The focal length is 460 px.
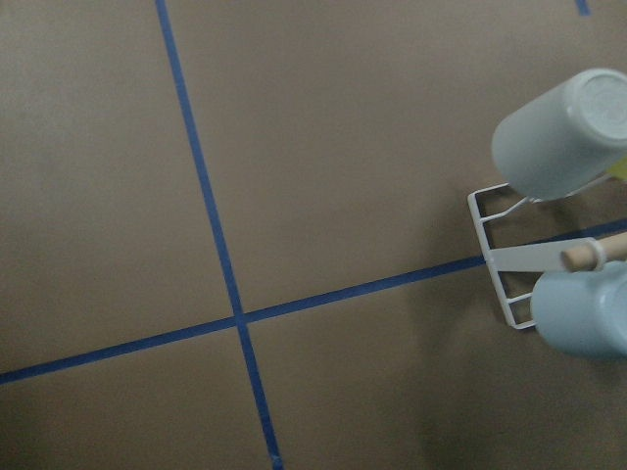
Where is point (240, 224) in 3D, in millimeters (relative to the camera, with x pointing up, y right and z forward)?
(13, -71, 441)

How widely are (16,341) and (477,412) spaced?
447mm

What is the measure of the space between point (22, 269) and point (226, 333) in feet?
0.703

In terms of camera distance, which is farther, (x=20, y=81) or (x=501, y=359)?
(x=20, y=81)

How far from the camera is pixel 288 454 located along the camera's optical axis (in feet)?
1.396

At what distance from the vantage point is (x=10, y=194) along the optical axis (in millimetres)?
454

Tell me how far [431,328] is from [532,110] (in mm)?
210

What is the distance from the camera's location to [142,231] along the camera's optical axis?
0.446 metres

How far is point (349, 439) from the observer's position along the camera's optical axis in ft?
1.390

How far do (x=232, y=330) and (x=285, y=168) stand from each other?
16.4 centimetres

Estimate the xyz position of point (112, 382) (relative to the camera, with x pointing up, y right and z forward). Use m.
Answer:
(-0.139, -0.194, 0.438)

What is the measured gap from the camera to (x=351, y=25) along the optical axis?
0.449m

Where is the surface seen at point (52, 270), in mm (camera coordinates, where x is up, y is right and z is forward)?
(-33, -257, 447)

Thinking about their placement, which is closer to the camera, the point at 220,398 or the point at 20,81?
the point at 220,398

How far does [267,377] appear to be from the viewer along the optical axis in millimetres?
431

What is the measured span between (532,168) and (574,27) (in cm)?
21.6

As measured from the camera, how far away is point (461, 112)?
0.438 m

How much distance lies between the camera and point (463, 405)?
16.56 inches

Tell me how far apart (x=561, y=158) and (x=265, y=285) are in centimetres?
26.9

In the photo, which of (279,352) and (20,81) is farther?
(20,81)

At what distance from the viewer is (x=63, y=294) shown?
1.461ft
